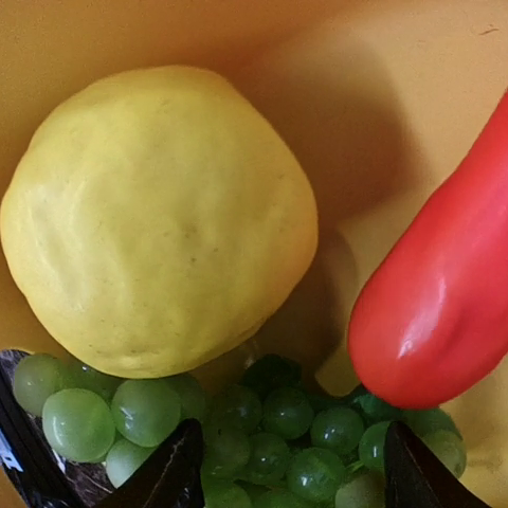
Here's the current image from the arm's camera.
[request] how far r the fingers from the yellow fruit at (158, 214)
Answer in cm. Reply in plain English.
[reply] roughly 7.2 cm
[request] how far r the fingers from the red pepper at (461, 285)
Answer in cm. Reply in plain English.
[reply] roughly 6.3 cm
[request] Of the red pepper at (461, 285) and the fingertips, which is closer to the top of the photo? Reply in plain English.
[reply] The red pepper at (461, 285) is nearer the top of the photo than the fingertips.
